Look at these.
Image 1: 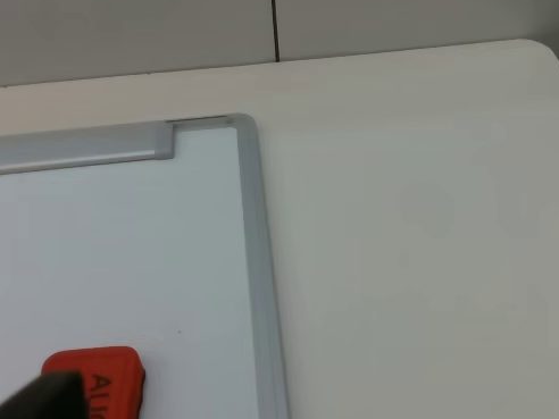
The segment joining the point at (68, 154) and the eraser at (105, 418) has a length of 279mm.
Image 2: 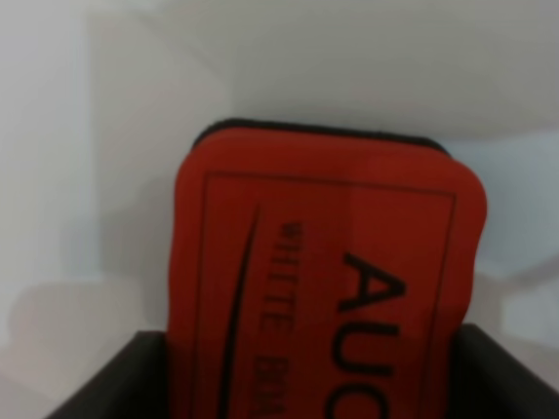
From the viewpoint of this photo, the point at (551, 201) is 132mm away.
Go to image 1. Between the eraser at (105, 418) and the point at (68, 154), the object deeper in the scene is the point at (68, 154).
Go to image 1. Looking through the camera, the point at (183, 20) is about 650mm away.
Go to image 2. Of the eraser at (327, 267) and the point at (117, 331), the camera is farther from the point at (117, 331).
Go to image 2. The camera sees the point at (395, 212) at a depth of 106mm.
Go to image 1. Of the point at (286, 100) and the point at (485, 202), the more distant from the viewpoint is the point at (286, 100).
